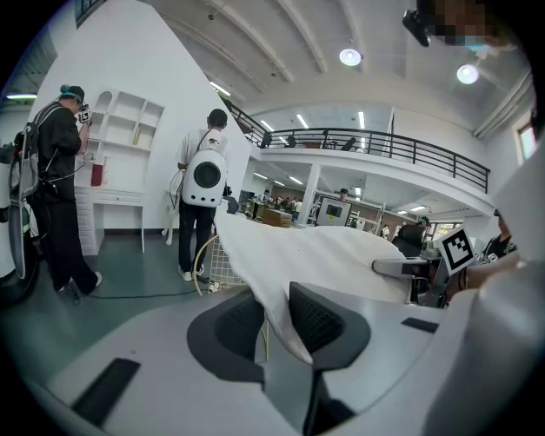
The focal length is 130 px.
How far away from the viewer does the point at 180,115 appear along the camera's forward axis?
4.806 feet

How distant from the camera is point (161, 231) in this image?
1.790m

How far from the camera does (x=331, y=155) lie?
304.1 cm

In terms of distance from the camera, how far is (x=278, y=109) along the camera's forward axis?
4403mm

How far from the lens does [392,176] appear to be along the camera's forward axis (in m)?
2.412

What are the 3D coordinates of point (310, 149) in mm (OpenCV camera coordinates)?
(1035, -1874, 3317)

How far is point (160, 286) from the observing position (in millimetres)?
928

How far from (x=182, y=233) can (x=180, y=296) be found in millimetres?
577

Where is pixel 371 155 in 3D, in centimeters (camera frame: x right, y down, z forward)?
(234.3, -150.7, 254.9)

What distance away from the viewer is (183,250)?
1101mm

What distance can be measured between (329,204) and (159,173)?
247.2 cm

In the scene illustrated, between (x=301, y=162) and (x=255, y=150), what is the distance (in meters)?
1.648

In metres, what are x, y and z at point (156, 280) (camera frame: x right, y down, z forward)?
(-1.123, 0.597, 0.962)

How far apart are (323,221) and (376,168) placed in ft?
7.712

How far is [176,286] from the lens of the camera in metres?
1.015

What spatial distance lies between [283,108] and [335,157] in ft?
10.430

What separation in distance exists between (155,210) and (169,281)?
4.035 feet

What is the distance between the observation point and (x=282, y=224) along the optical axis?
4078mm
